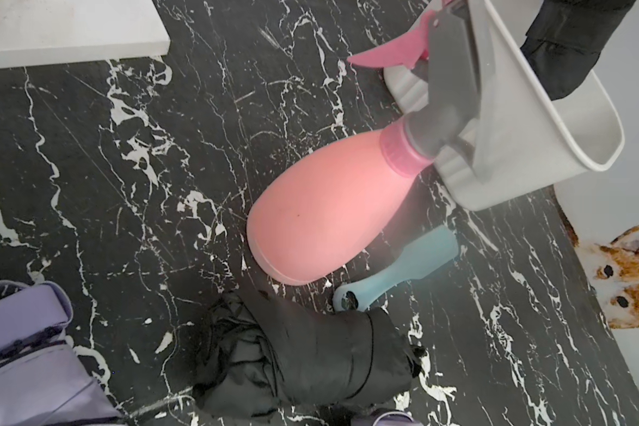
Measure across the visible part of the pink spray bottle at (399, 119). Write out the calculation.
Actual size ≈ 19.3 cm
Edge pixels: (253, 257), (490, 35)
Apparent size = √((490 - 253)² + (257 - 35)²) = 325 px
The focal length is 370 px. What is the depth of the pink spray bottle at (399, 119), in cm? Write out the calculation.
Depth = focal length · actual size / apparent size = 370 · 19.3 / 325 = 22.0 cm
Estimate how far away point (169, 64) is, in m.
0.312
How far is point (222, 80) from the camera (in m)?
0.334
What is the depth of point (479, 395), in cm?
37.3
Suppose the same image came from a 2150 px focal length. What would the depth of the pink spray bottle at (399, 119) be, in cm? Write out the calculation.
Depth = focal length · actual size / apparent size = 2150 · 19.3 / 325 = 127.7 cm
